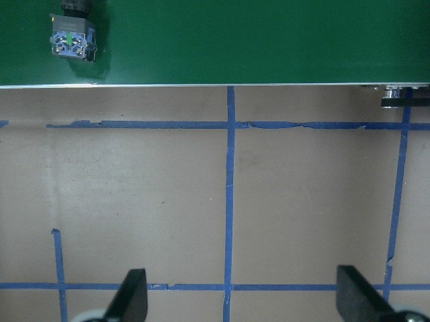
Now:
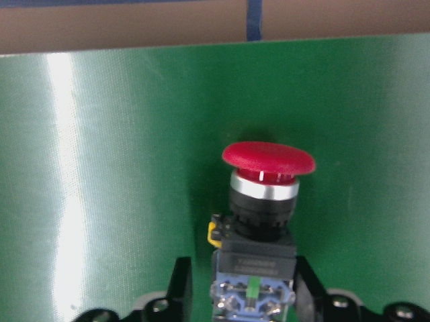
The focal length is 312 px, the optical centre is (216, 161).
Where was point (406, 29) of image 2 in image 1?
out of view
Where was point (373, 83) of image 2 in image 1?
out of view
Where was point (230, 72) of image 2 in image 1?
out of view
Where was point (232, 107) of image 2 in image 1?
out of view
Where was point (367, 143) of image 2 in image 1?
out of view
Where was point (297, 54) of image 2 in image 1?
out of view
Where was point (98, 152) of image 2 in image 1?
out of view
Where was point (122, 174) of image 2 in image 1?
out of view
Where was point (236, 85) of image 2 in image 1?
out of view
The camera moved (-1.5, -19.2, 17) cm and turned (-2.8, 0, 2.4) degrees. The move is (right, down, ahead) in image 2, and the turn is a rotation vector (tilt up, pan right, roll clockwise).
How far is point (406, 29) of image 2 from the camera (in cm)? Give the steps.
Same point in image 1: out of view, so can't triangulate
Depth ≈ 20.7 cm
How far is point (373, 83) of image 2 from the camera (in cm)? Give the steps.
Same point in image 1: out of view, so can't triangulate
Depth ≈ 14.5 cm
